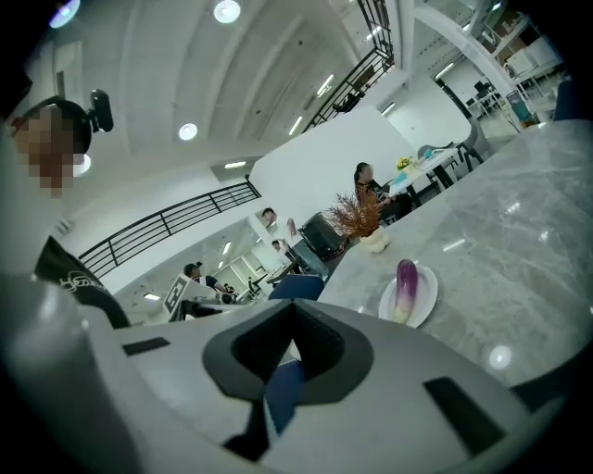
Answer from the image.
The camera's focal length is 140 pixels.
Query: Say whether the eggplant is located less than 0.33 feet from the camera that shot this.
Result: No
